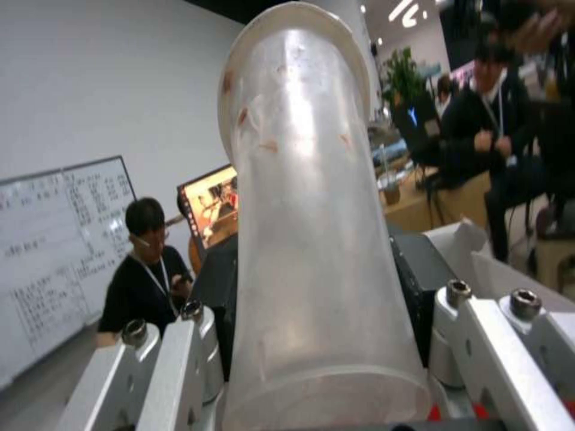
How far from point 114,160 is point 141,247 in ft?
4.201

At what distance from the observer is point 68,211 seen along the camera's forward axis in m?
2.177

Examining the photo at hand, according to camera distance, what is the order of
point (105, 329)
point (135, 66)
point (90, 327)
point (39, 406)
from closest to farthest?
point (105, 329), point (39, 406), point (90, 327), point (135, 66)

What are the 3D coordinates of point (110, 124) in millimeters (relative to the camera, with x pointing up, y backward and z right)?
(645, -2653, -1608)

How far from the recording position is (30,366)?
1807 millimetres

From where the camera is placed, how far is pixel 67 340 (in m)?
2.006

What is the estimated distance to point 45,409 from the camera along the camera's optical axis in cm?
201.7

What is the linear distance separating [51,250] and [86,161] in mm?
642

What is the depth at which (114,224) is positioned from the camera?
96.83 inches

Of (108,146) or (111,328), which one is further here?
(108,146)

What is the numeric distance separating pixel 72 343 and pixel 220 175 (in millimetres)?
1750

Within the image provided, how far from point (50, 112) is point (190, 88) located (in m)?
1.636

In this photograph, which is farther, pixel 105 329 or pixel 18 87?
pixel 18 87

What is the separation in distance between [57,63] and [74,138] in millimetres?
496

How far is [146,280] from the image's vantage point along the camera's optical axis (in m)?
1.658

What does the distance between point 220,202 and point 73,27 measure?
2.280m

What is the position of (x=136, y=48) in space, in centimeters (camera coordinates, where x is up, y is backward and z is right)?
(134.9, -306.2, -158.5)

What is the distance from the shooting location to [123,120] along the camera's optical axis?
276.6 centimetres

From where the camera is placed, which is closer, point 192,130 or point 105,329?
point 105,329

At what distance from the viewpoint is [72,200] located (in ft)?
7.274

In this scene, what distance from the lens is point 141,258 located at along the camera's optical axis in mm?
1675

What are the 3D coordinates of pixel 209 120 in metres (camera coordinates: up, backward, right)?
(0.963, -3.819, -0.998)

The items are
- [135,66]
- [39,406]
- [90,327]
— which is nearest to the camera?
[39,406]
